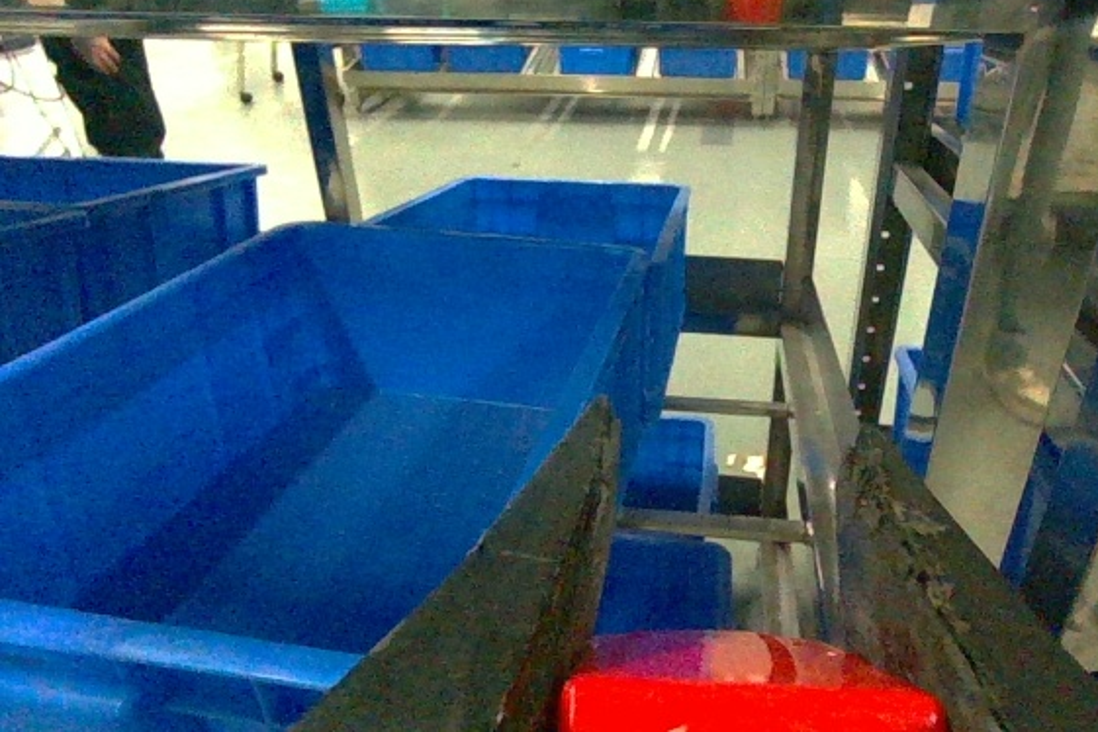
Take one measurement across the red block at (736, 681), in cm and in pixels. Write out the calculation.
Real span ≈ 3.0 cm
Edges: (568, 681), (903, 681)
Span in pixels = 903 - 568 = 335 px
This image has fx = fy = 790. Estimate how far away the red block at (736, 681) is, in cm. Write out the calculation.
Depth = focal length * real span / span in pixels = 790 * 3.0 / 335 = 7.1 cm
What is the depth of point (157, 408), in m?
0.529
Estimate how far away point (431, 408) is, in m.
0.700
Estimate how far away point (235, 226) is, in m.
1.130
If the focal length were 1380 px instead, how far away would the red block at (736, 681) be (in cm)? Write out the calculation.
Depth = focal length * real span / span in pixels = 1380 * 3.0 / 335 = 12.4 cm
